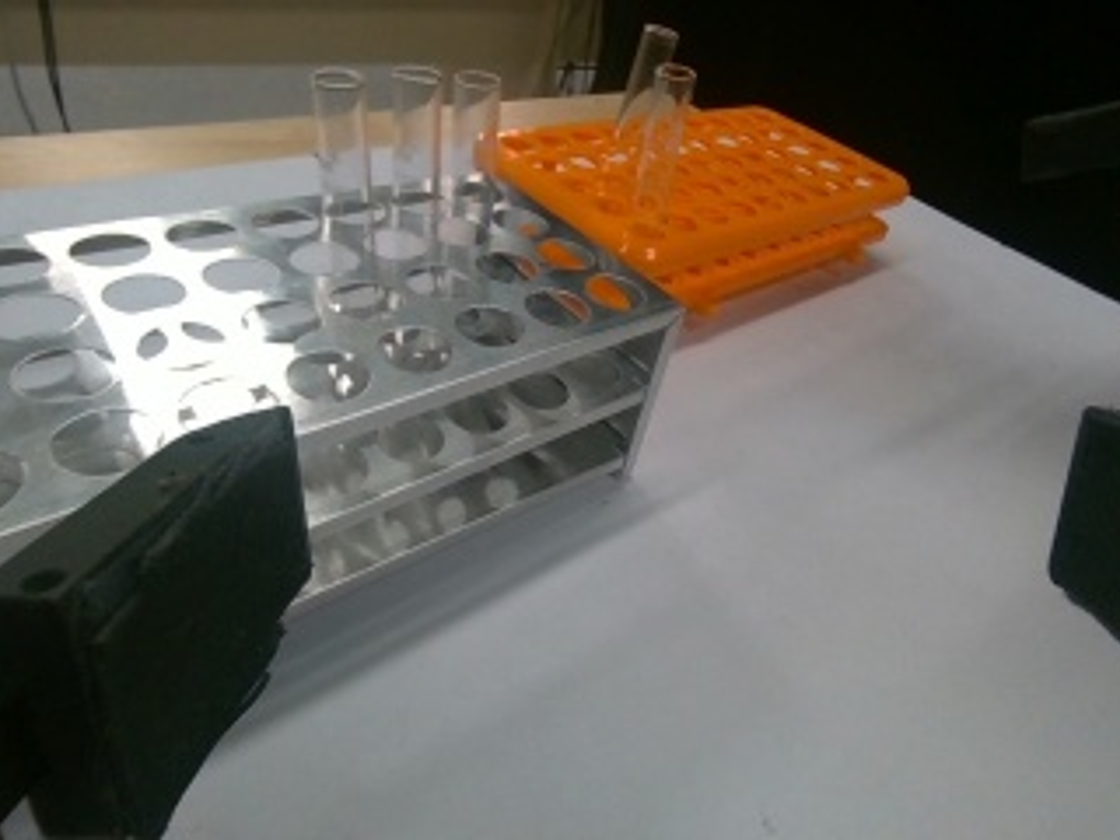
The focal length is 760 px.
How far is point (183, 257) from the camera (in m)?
0.199
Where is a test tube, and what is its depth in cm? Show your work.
Location: (337, 85)
Edge pixels: (337, 67), (346, 217)
Size in the image = sqrt((346 - 337)^2 + (217 - 67)^2) = 150 px
Real size: about 4.3 cm
Distance = focal length * real size / size in the image = 760 * 4.3 / 150 = 21.8 cm
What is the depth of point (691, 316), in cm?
37.6
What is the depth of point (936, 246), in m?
0.511
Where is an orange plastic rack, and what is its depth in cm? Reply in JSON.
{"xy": [782, 194], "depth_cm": 39.9}
